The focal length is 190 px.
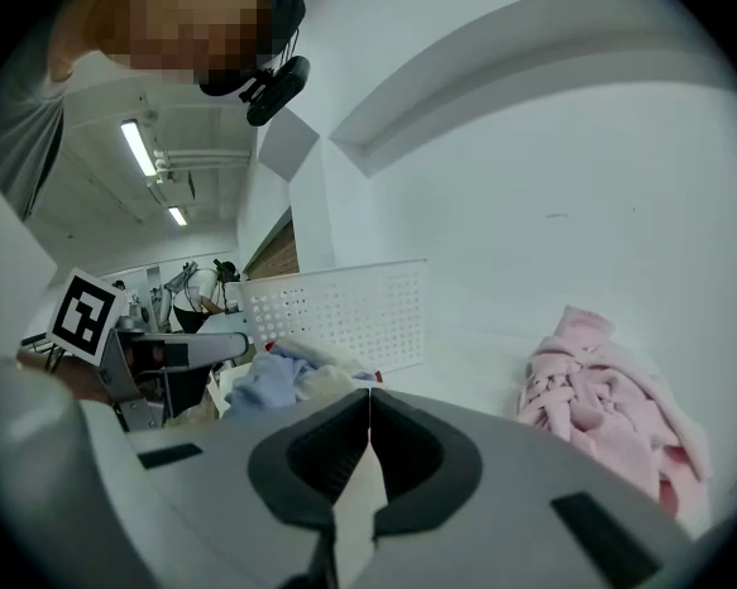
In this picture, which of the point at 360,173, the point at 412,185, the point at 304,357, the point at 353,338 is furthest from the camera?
the point at 360,173

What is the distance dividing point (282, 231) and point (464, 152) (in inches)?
64.44

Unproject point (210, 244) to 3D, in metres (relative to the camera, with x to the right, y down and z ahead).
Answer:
(-4.352, -1.396, 4.320)

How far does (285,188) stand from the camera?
1.103m

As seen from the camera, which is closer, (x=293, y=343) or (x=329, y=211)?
(x=293, y=343)

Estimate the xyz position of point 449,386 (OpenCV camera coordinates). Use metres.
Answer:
(0.138, 0.156, 0.293)

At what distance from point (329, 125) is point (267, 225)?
1.290m

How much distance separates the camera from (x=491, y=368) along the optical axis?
317mm

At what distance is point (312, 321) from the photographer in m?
0.293

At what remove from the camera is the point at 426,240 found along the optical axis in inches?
21.93

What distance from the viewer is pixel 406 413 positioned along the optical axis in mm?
75

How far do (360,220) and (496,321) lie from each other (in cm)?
54.9

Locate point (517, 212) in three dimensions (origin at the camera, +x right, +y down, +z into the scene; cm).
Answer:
(33.6, -18.6, 35.0)

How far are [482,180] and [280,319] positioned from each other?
53.8cm

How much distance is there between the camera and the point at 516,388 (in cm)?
24.7

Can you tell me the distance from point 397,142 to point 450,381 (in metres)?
0.712

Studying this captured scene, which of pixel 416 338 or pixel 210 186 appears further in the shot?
pixel 210 186

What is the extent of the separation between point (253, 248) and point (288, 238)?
1234 mm

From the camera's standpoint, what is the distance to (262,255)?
2611mm

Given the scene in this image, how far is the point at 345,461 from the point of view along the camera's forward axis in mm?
79

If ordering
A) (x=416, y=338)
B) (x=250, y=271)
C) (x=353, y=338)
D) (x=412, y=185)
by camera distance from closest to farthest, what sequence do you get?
(x=353, y=338)
(x=416, y=338)
(x=412, y=185)
(x=250, y=271)

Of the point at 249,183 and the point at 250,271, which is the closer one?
the point at 249,183

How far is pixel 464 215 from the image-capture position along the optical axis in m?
0.450
